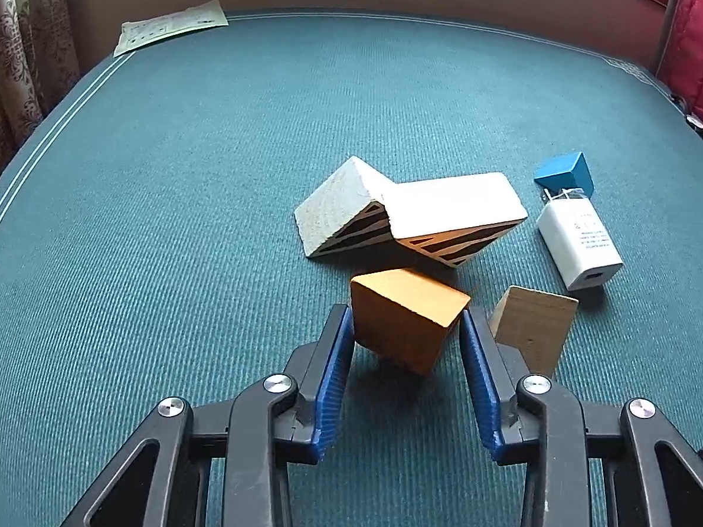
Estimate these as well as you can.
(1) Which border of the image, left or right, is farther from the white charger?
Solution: Left.
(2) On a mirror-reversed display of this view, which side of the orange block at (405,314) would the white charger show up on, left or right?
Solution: Left.
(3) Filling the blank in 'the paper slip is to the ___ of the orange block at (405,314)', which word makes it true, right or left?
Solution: Left.
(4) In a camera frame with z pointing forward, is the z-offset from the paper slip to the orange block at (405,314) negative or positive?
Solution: Negative.
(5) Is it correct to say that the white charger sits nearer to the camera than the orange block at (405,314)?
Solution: No.
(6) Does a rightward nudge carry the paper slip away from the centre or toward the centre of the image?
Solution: Toward the centre.
